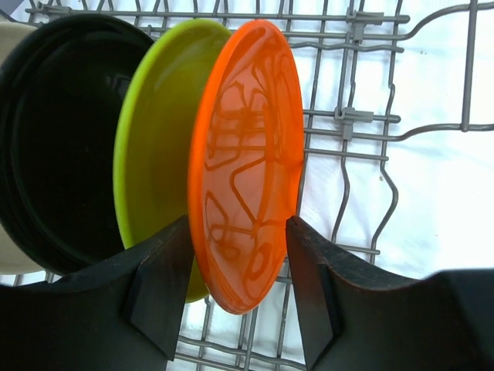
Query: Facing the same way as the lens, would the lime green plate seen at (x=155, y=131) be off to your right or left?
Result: left
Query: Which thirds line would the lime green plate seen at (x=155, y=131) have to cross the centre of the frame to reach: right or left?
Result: right
